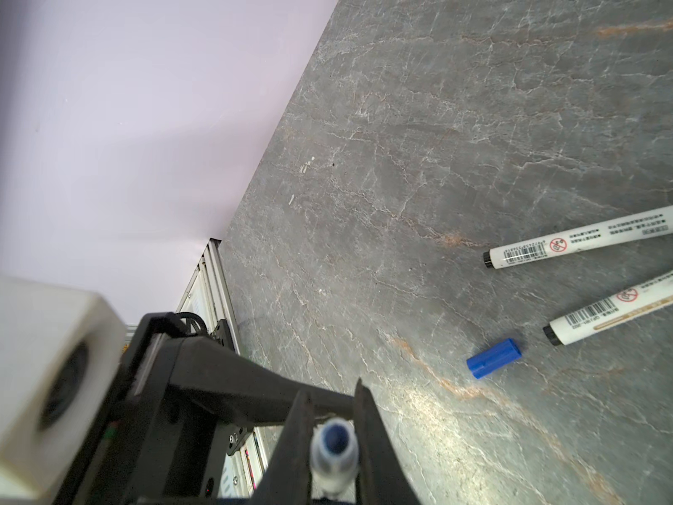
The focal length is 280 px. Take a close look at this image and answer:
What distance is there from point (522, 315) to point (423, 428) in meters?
0.116

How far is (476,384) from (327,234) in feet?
0.733

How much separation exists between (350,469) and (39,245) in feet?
2.347

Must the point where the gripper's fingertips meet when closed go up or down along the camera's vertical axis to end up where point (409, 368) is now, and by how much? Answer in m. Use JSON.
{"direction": "down", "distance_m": 0.048}

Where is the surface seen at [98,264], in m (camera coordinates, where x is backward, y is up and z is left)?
(-0.581, -0.022, 0.496)

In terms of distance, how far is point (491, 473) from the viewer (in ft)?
0.657

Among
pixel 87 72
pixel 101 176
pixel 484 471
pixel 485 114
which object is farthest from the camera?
pixel 101 176

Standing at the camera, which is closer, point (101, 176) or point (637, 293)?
point (637, 293)

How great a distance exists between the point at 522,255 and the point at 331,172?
10.03 inches

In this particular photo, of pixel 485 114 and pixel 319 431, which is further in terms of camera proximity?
pixel 485 114

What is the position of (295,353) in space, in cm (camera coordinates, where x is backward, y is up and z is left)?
(-37.3, -12.2, 5.4)

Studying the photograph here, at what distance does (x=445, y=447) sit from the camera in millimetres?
224

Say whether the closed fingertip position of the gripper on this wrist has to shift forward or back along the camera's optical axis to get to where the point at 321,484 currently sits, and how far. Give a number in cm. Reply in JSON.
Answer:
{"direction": "back", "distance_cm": 2.6}

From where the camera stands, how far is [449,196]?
257 mm

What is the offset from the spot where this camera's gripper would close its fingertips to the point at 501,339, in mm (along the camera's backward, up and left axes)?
(-114, -12, -122)

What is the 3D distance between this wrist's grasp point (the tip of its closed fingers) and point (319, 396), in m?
0.028

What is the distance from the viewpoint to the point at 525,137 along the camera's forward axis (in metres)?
0.221

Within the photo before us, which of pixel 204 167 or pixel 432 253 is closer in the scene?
pixel 432 253

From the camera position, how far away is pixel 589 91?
19.7cm

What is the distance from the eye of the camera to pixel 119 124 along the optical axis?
0.455 m

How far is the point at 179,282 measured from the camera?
69.6cm

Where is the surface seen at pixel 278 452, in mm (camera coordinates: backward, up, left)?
(-67, -43, 14)

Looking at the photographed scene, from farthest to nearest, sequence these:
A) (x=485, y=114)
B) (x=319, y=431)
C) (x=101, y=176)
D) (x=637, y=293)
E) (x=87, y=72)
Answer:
(x=101, y=176) > (x=87, y=72) > (x=485, y=114) > (x=637, y=293) > (x=319, y=431)

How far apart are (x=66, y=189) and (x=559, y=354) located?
0.696m

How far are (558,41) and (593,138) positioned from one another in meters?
0.084

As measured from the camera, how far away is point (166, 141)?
498 millimetres

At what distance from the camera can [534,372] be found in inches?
7.60
